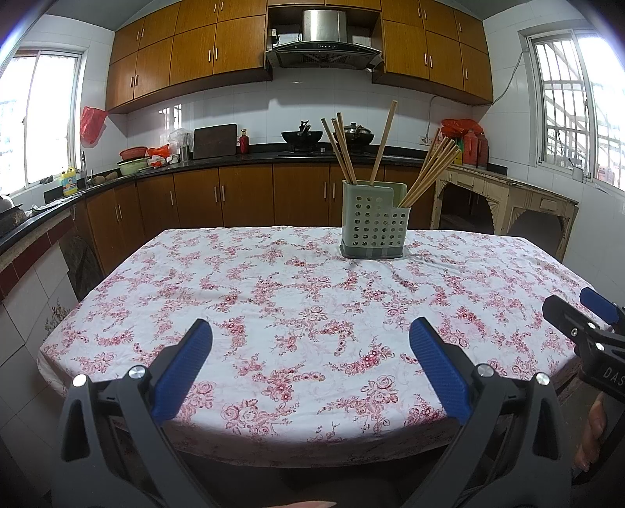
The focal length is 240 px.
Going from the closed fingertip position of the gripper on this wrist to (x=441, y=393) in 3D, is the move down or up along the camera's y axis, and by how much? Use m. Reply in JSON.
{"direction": "down", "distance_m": 0.022}

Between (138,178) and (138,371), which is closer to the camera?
(138,371)

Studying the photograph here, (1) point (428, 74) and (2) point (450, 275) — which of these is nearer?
(2) point (450, 275)

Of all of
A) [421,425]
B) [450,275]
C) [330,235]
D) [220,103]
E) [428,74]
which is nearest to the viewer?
[421,425]

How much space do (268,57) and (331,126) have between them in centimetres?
84.1

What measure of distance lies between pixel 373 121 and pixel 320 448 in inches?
89.79

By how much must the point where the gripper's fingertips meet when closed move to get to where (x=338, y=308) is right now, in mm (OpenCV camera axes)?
(38, 41, 201)

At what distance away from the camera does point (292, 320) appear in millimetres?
308

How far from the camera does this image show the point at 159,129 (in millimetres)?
1825

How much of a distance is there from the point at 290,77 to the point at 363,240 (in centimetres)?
201.5

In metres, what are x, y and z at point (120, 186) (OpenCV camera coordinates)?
(-1.424, -0.511, 1.307)

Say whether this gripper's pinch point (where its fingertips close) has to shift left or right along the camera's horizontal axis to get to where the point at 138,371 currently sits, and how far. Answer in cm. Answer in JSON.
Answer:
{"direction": "left", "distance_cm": 6.3}

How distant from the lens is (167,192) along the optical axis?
1549 mm

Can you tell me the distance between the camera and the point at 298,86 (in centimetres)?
175.1

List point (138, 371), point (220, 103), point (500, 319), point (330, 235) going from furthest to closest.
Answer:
point (220, 103) > point (330, 235) > point (500, 319) > point (138, 371)

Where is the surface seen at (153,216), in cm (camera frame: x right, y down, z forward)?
(-128.7, -31.1, 162.8)

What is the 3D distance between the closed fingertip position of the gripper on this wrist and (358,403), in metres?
0.133

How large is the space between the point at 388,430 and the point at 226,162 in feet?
5.511

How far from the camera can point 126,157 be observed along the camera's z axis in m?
1.607

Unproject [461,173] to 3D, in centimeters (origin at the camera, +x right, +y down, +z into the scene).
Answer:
(89.9, -48.9, 118.3)

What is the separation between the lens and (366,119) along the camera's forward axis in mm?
1884

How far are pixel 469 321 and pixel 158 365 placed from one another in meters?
0.368

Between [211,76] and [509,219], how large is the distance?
2210 mm

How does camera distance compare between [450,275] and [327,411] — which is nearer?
[327,411]

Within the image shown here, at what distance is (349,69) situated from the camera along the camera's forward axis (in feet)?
5.501

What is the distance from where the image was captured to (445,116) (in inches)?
72.04

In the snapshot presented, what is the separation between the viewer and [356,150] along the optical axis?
1729mm
